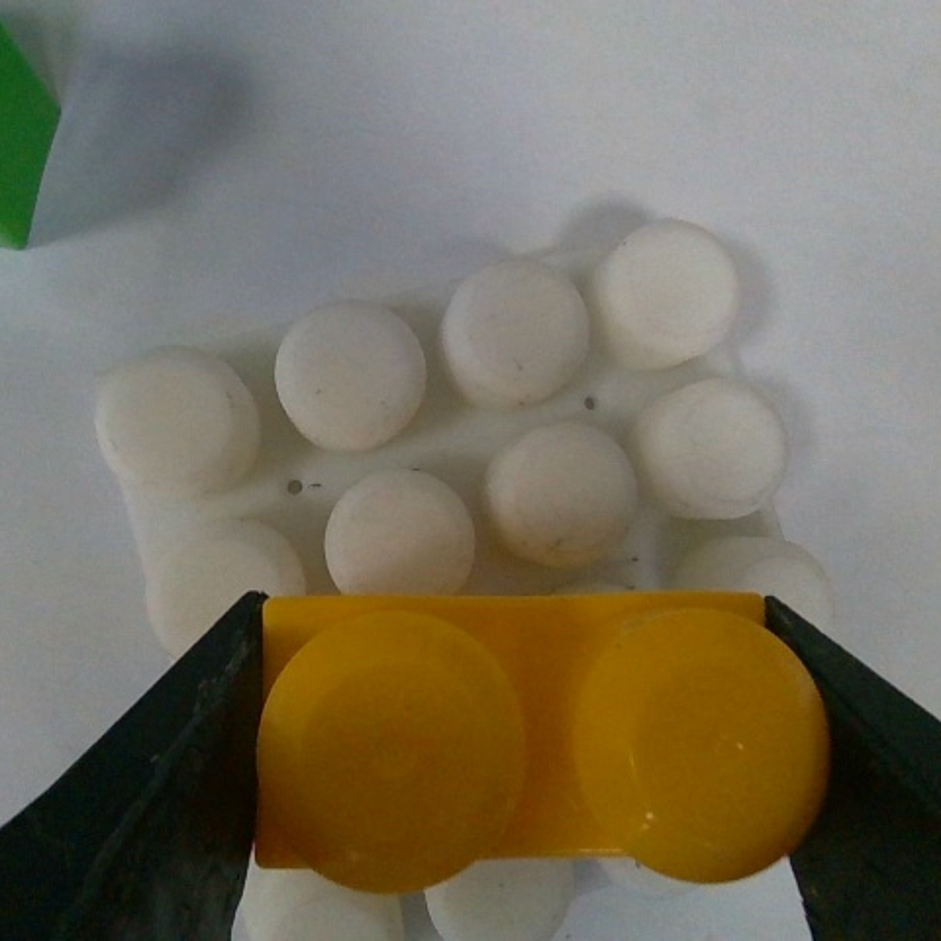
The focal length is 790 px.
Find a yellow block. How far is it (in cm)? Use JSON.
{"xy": [445, 734], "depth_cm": 7.4}
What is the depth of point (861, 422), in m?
0.185
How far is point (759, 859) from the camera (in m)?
0.074
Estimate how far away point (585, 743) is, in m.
0.079
